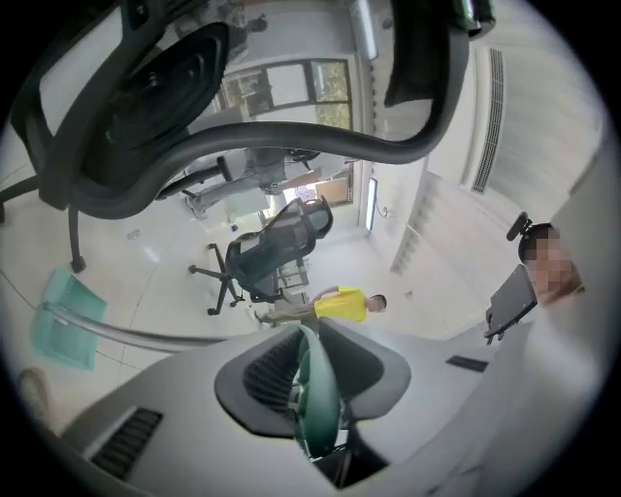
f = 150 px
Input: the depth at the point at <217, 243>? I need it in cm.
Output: It's roughly 203.1 centimetres from the lens.
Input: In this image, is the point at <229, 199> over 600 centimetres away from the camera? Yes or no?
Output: no
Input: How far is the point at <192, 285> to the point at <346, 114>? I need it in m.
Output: roughly 5.732 metres
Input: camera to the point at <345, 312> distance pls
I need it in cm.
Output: Approximately 255.1 centimetres.
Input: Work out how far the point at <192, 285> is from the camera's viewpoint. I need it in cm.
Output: Roughly 126.4 centimetres from the viewpoint.
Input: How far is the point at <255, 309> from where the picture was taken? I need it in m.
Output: 2.756 metres.
